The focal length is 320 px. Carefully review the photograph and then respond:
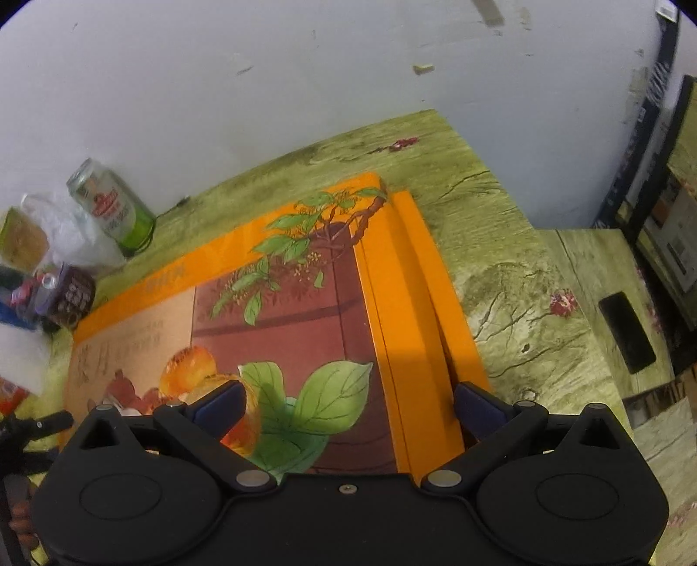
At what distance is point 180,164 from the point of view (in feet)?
1.313

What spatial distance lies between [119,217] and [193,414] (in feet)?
1.425

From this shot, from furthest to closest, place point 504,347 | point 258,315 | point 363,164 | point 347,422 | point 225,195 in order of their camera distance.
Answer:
point 225,195 → point 363,164 → point 504,347 → point 258,315 → point 347,422

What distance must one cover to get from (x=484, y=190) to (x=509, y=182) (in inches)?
12.34

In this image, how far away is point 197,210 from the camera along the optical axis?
1.408 feet

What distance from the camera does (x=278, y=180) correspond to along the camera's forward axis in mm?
406

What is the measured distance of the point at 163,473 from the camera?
0.170 feet

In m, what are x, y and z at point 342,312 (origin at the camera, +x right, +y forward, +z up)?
(-0.004, 0.161, -0.004)

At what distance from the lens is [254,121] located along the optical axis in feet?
1.243

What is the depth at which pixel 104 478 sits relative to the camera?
4.5 cm

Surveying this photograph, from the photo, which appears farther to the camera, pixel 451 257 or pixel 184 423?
pixel 451 257

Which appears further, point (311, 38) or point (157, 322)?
point (311, 38)

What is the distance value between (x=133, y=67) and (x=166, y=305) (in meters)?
0.324

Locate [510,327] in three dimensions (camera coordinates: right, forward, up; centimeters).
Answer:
(12.3, 23.1, -1.7)

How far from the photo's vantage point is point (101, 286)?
16.70 inches

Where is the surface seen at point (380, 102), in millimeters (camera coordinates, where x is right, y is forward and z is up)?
(40, 392, 281)

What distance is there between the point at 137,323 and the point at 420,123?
0.416 m

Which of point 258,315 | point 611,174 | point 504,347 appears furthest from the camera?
point 611,174

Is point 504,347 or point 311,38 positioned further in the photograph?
point 311,38

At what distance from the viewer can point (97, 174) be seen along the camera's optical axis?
0.322m

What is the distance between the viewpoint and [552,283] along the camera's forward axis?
23.6 cm

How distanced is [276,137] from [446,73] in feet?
0.851

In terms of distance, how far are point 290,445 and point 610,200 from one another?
0.829m
